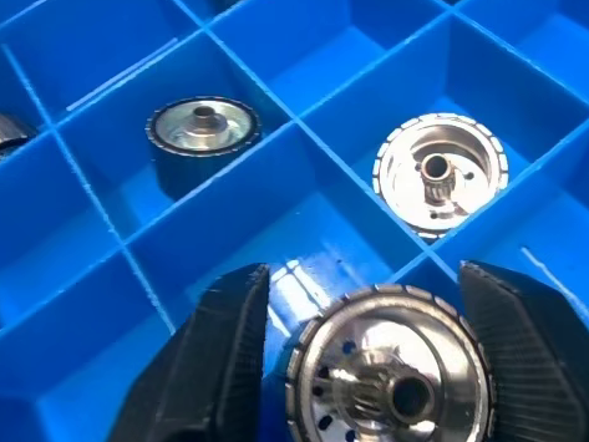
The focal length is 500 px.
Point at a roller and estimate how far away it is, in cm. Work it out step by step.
Pixel: (392, 413)
Endpoints: (293, 435), (484, 367)
Size in pixels = √((484 - 293)² + (435 - 367)²) = 203 px
Real size ≈ 3.7 cm
Distance from the camera = focal length · real size / size in pixels = 500 · 3.7 / 203 = 9.1 cm
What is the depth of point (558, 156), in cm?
12.6
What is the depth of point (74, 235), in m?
0.166
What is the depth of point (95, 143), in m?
0.156
